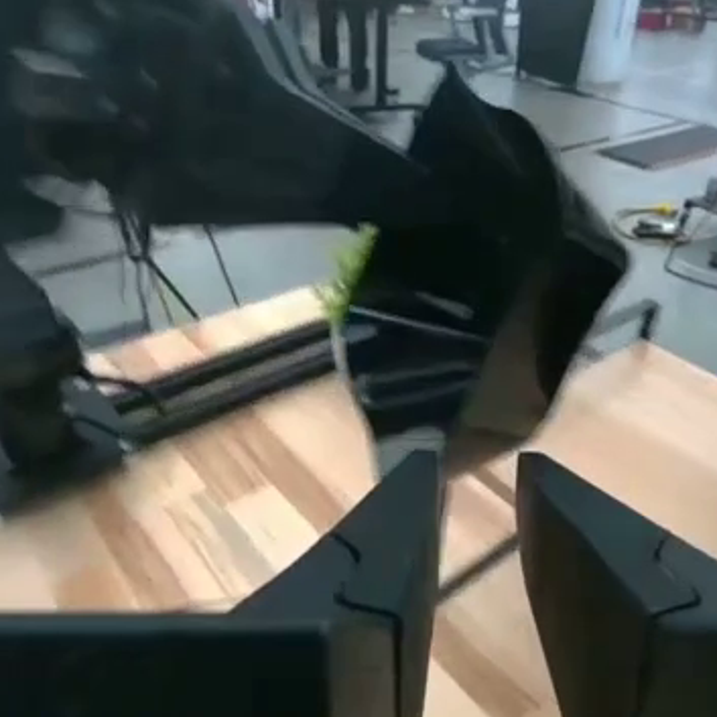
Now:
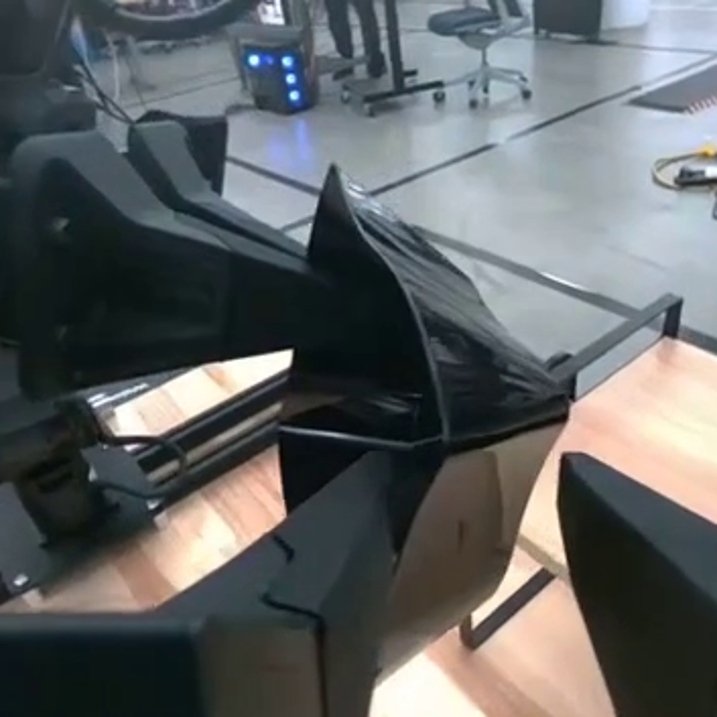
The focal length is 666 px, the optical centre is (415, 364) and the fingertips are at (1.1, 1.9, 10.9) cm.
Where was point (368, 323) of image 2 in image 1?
[448, 219]
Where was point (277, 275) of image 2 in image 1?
[385, 153]
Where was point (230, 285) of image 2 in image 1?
[343, 153]
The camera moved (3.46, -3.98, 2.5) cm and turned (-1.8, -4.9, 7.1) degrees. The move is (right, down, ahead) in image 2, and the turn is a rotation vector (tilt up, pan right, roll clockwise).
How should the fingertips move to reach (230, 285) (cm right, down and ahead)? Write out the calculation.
Same point in image 1: (343, 153)
Lens distortion: small
Corrected for the turn = (343, 153) rotated by (1.8, 4.9, -7.1) degrees = (373, 138)
Disparity in y = 138 - 285 = -147 px
Pixels from centre = 138 - 364 = -226 px
Depth = (focal length * move down - pixels from centre * move ahead) / disparity = (666 * (-3.98) - (-226) * 2.5) / (-147) = (-2650.68 - (-565)) / (-147) = -2085.68 / (-147) = 14.2 cm
Right of the camera = (x - centre x) * depth / focal length = (230 - 415) * 14.2 / 666 = -3.9 cm
Down from the camera = (y - centre y) * depth / focal length = (285 - 364) * 14.2 / 666 = -1.7 cm
Offset = (right, down, depth) - fingertips = (-3.9, -1.7, 14.2) - (1.1, 1.9, 10.9) = (-5.0, -3.6, 3.3) cm
Between the fingers? no
